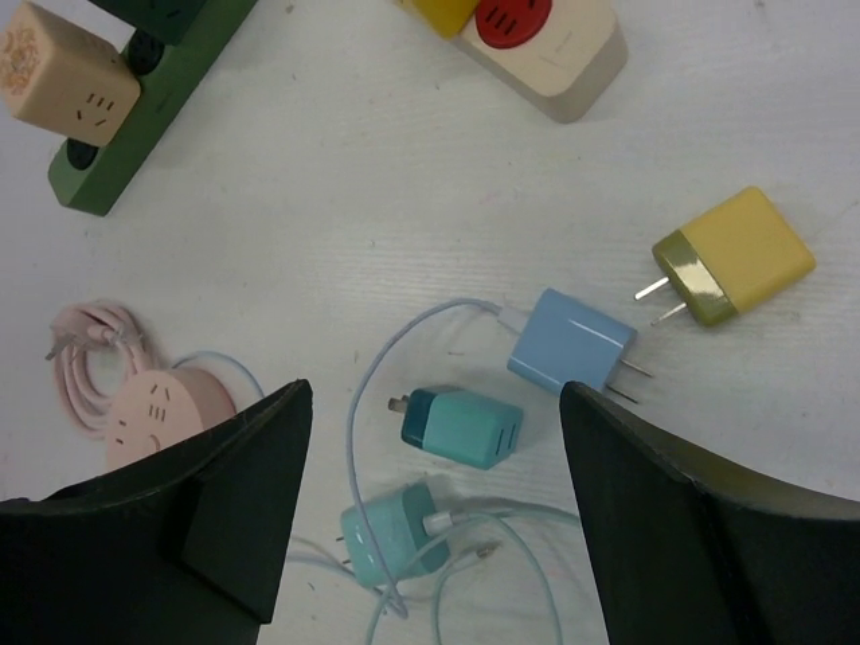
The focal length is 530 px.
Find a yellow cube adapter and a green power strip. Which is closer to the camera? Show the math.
Yellow cube adapter: pixel (739, 254), depth ≈ 20.0 cm
Green power strip: pixel (90, 188), depth ≈ 39.3 cm
Compare the depths: 20.0 < 39.3
Closer to the camera: yellow cube adapter
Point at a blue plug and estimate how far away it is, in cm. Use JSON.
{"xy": [470, 429], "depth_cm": 23.1}
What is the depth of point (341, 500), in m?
0.308
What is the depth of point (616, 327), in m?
0.220
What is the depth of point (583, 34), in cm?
22.6
